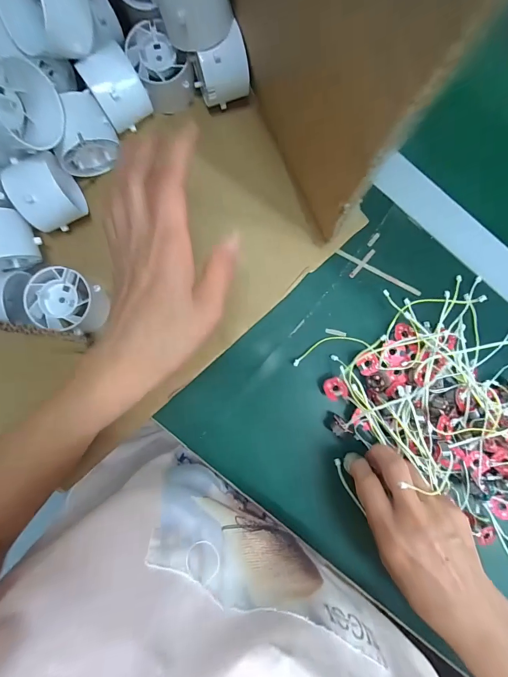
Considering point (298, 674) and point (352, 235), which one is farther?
point (352, 235)

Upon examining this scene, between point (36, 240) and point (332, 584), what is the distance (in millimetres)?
324

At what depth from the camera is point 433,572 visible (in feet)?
0.724

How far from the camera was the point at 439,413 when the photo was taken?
0.904 ft

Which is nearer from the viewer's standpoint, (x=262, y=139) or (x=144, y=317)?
(x=144, y=317)

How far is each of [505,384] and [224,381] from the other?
0.831ft

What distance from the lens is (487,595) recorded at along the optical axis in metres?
0.219

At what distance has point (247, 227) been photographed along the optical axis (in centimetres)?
28.5

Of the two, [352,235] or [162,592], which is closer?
[162,592]

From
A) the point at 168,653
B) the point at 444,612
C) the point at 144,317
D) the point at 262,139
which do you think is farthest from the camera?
the point at 262,139

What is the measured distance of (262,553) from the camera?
0.201 metres

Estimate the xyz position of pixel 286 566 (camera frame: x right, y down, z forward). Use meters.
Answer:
(0.020, 0.141, 0.201)

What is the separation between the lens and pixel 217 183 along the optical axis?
0.280 meters

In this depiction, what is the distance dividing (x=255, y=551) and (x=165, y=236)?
0.630 feet

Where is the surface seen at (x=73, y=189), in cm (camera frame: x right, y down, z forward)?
(-14.6, -12.1, 26.3)

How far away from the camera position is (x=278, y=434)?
300 millimetres

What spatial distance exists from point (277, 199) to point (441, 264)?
16.5cm

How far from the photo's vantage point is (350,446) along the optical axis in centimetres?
29.5

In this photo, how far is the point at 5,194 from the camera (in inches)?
9.11

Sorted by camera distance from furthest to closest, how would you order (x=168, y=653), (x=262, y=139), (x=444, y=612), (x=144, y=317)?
1. (x=262, y=139)
2. (x=444, y=612)
3. (x=144, y=317)
4. (x=168, y=653)

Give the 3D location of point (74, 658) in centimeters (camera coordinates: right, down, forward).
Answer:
(-6.0, 10.7, 10.9)

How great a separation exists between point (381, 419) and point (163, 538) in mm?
195

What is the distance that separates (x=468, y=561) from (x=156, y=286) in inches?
10.85
